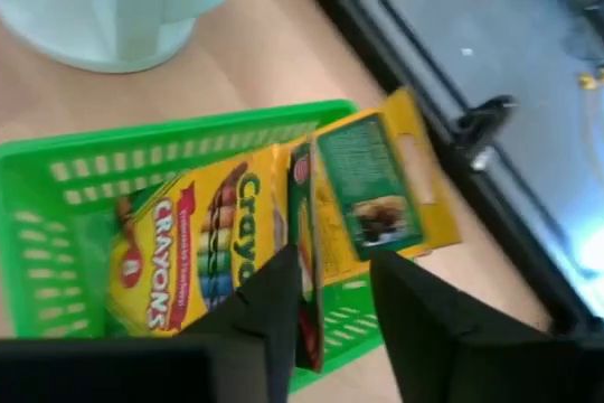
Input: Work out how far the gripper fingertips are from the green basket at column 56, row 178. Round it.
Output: I'd put it at 11 cm.
